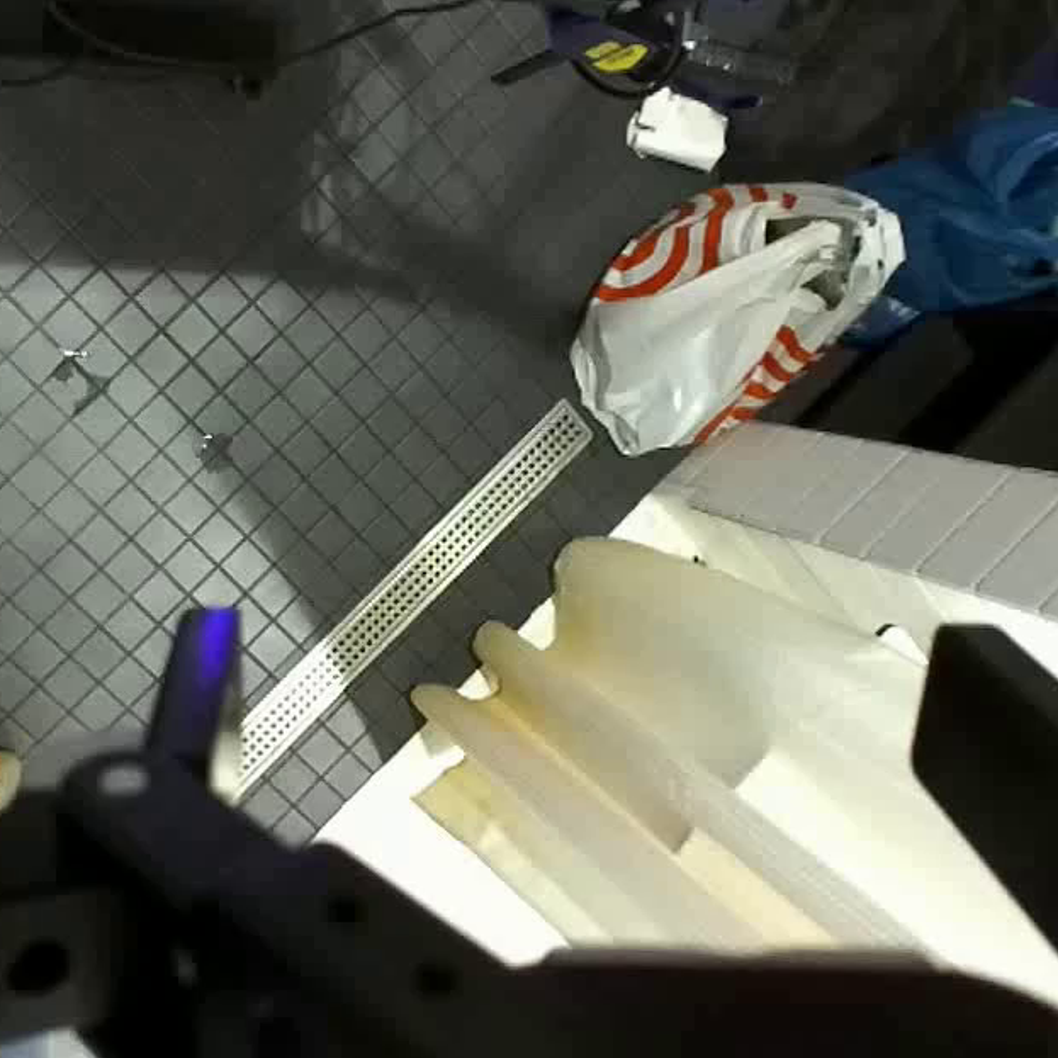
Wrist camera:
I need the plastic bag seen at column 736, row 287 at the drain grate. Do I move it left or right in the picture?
left
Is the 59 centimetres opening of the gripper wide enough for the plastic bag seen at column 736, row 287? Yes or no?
yes
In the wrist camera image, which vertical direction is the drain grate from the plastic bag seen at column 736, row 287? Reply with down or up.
down
